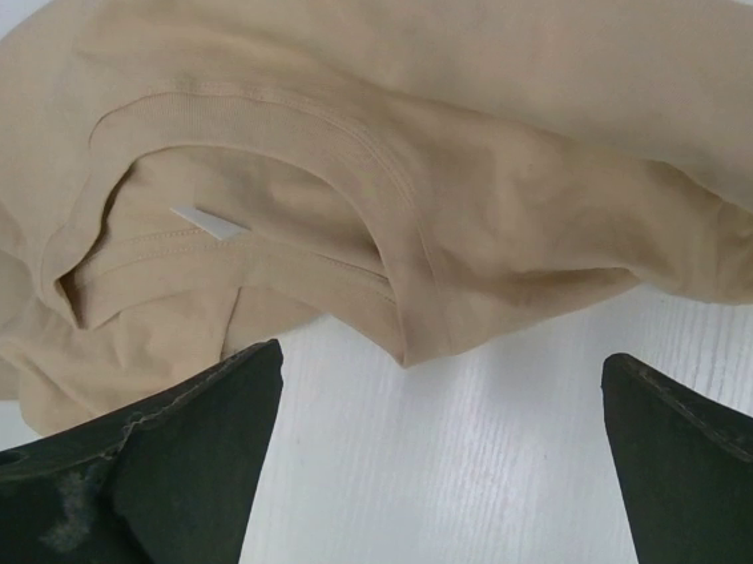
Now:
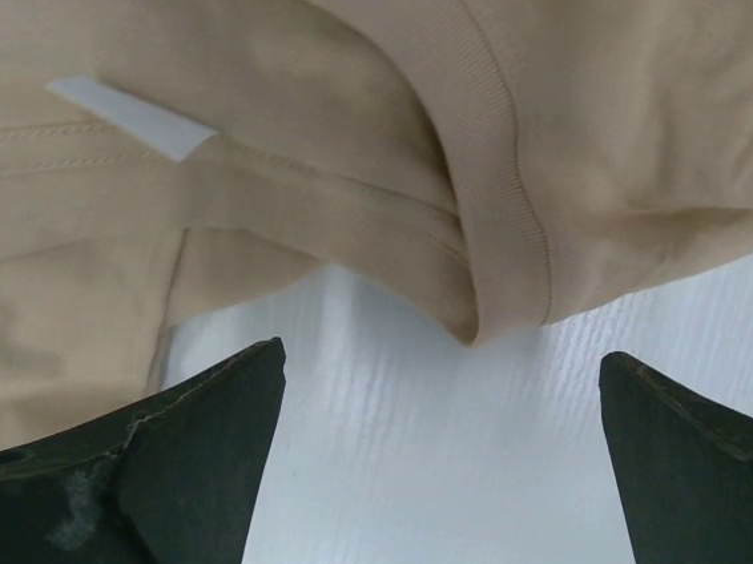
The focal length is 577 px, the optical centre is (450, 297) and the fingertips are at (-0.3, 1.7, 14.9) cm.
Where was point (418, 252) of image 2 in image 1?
[371, 303]
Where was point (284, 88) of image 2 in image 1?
[286, 209]
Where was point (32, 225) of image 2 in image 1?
[162, 282]
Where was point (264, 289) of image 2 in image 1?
[283, 325]
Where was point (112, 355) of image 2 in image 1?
[195, 362]
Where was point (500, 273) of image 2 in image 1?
[418, 319]
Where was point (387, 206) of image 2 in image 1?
[349, 274]
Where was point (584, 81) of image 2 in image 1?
[462, 199]
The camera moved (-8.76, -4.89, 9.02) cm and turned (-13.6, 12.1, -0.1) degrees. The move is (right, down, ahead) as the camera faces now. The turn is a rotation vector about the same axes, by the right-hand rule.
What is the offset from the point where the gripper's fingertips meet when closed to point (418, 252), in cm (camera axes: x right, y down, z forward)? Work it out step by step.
In image 1: (371, 303)
Lens distortion: small
Corrected for the turn = (371, 303) rotated by (13.6, -12.1, 0.1) degrees = (237, 159)
Disparity in x = 237 - 418 = -181 px
Pixels from centre = 237 - 450 = -213 px
Depth = (focal length * move right - pixels from centre * move ahead) / disparity = (577 * (-8.76) - (-213) * 9.02) / (-181) = (-5054.52 - (-1921.26)) / (-181) = -3133.26 / (-181) = 17.3 cm
Right of the camera = (x - centre x) * depth / focal length = (418 - 450) * 17.3 / 577 = -1.0 cm
Down from the camera = (y - centre y) * depth / focal length = (252 - 297) * 17.3 / 577 = -1.3 cm
From the fingertips = (right, down, depth) - fingertips = (-1.0, -1.3, 17.3) - (-0.3, 1.7, 14.9) = (-0.7, -3.0, 2.4) cm
Is that point where the fingertips would close? no
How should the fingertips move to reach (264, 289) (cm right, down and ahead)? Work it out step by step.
In image 1: (283, 325)
Lens distortion: small
Corrected for the turn = (283, 325) rotated by (13.6, -12.1, 0.1) degrees = (135, 182)
Disparity in x = 135 - 264 = -129 px
Pixels from centre = 135 - 450 = -315 px
Depth = (focal length * move right - pixels from centre * move ahead) / disparity = (577 * (-8.76) - (-315) * 9.02) / (-129) = (-5054.52 - (-2841.3)) / (-129) = -2213.22 / (-129) = 17.2 cm
Right of the camera = (x - centre x) * depth / focal length = (264 - 450) * 17.2 / 577 = -5.5 cm
Down from the camera = (y - centre y) * depth / focal length = (289 - 297) * 17.2 / 577 = -0.2 cm
From the fingertips = (right, down, depth) - fingertips = (-5.5, -0.2, 17.2) - (-0.3, 1.7, 14.9) = (-5.2, -1.9, 2.3) cm
Is that point where the fingertips would close? no
